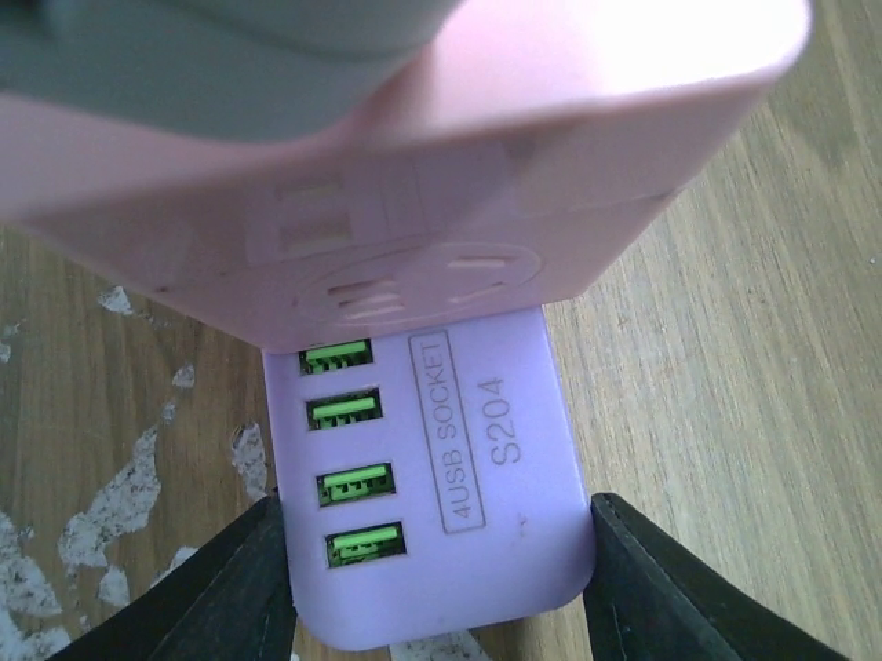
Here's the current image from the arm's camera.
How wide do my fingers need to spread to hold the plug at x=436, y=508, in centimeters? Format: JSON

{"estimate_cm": 4.7}

